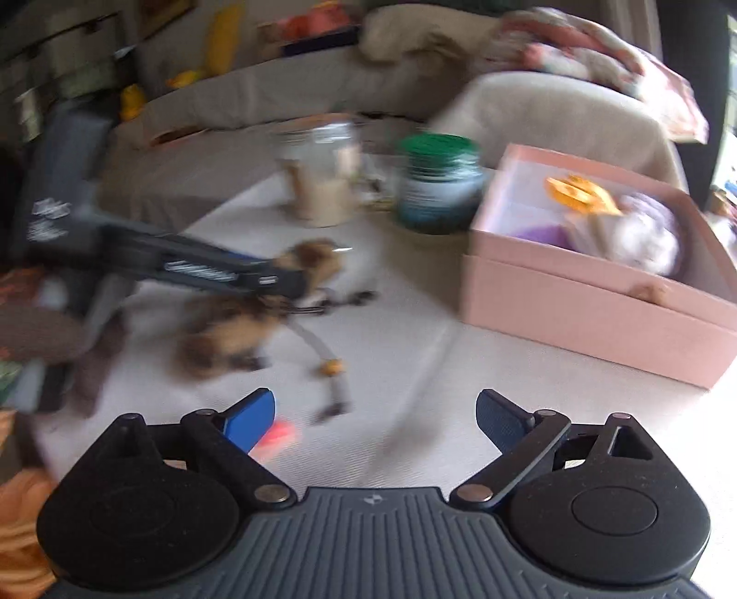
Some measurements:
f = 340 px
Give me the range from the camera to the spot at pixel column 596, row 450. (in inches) Depth: 2.4 in.
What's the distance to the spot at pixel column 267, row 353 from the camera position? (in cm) Maybe 22.0 cm.
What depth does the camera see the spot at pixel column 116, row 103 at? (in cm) It's roughly 150.2 cm from the lens.
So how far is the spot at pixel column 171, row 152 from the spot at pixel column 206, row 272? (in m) Around 1.383 m.
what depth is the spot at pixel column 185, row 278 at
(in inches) Estimated at 6.1 in.
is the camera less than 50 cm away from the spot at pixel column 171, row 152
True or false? False
